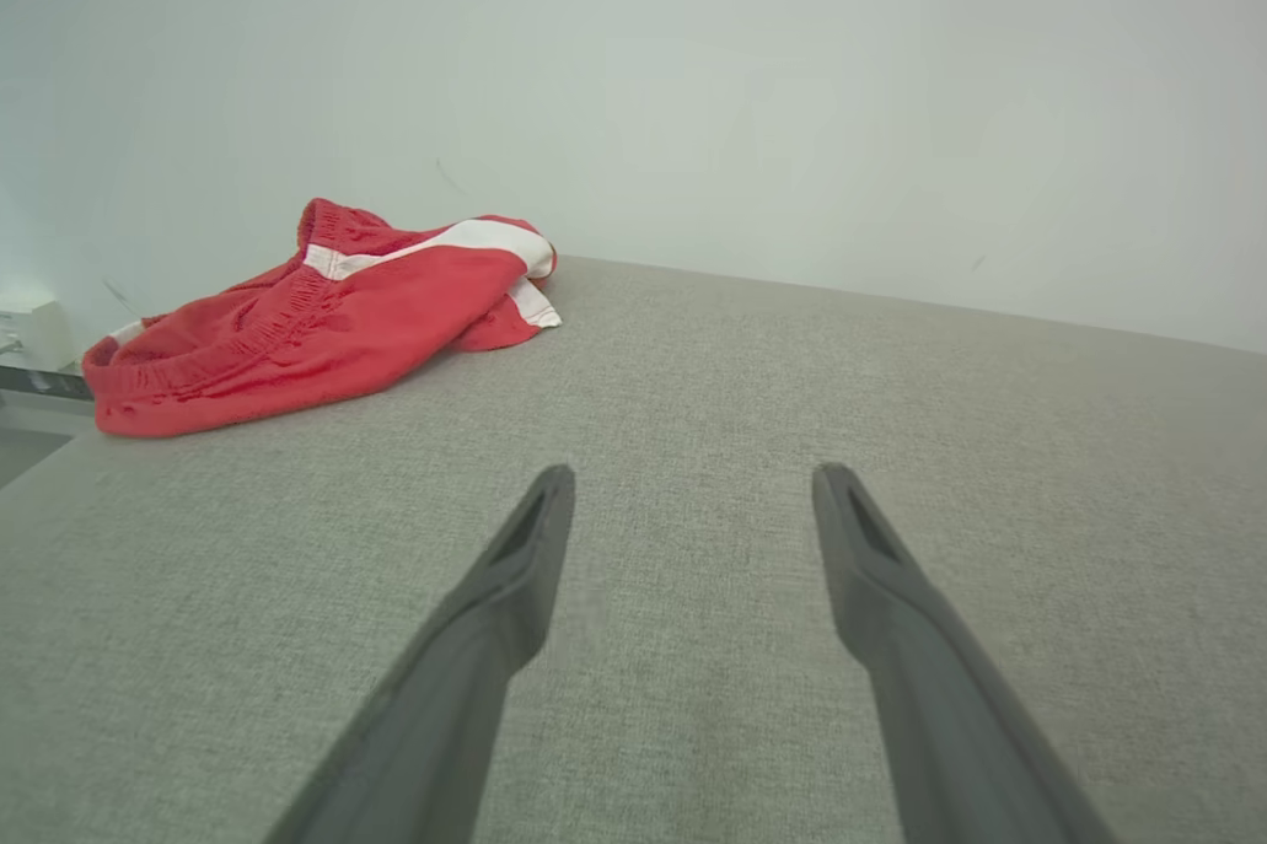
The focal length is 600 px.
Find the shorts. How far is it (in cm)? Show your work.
Pixel: (316, 321)
Endpoints: (82, 361), (550, 244)
Size in pixels = √((550 - 82)² + (361 - 244)²) = 482 px
Real size ≈ 25.9 cm
Depth = focal length × real size / size in pixels = 600 × 25.9 / 482 = 32.2 cm
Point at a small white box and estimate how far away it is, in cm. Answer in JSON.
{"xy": [22, 327], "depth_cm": 71.4}
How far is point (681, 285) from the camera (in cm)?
44.5
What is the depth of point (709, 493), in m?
0.25
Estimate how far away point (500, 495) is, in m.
0.25
